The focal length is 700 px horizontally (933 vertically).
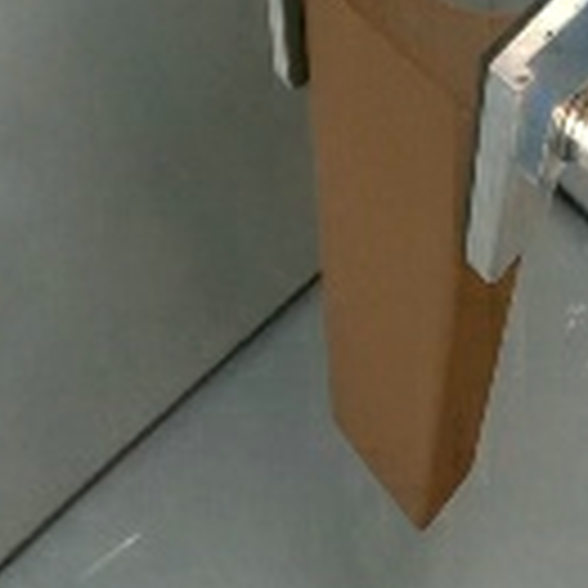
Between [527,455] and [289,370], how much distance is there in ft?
0.405

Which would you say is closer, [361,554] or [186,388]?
[361,554]

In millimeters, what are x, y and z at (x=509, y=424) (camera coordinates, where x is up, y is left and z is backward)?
(-49, -108, -342)

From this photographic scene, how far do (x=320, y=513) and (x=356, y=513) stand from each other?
0.66 inches

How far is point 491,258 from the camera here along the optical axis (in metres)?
0.127

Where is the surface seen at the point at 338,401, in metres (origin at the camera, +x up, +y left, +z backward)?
(-0.027, -0.015, -0.236)

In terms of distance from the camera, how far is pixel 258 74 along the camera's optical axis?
1.177 ft

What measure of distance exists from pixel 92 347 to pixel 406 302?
20.6 centimetres

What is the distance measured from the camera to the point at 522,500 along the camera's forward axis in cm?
32.4

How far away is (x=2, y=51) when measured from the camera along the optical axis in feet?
1.012

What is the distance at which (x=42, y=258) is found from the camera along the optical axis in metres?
0.320

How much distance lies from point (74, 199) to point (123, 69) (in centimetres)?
5.0

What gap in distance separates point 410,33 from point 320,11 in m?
0.023

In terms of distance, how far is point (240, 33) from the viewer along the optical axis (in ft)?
1.160

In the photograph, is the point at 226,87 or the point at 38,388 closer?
the point at 38,388

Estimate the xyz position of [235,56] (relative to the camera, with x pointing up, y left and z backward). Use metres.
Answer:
(0.090, 0.029, -0.353)

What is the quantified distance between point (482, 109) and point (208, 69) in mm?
254

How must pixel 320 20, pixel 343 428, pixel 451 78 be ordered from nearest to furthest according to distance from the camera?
pixel 451 78
pixel 320 20
pixel 343 428

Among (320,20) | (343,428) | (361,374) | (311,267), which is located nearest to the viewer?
(320,20)

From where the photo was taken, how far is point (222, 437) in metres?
0.350

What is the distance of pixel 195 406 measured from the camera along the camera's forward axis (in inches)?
14.11

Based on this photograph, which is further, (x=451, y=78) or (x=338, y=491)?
(x=338, y=491)

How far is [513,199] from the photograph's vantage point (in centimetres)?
11.9
